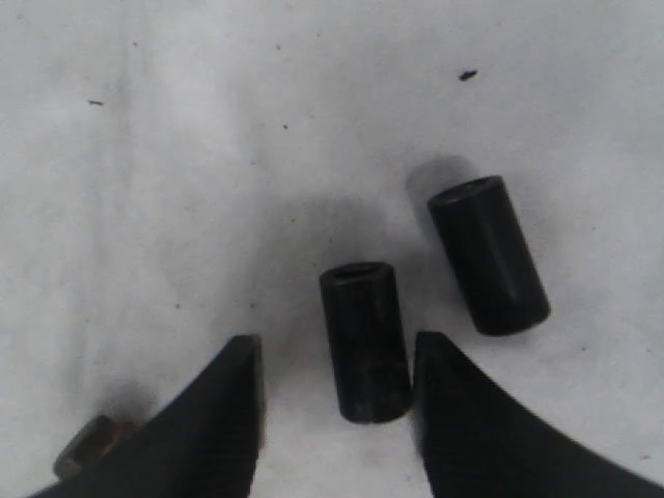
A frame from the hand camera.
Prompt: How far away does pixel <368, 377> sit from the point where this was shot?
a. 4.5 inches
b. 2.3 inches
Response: a

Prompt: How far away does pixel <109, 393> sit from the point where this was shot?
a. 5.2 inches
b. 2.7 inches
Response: a

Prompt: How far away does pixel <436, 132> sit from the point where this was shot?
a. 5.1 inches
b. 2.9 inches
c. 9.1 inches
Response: a

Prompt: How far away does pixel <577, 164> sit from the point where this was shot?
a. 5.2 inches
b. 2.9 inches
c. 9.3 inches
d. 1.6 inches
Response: a

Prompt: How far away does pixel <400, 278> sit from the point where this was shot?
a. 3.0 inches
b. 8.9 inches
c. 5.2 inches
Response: c

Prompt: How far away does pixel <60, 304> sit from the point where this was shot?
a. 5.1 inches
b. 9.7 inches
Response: a

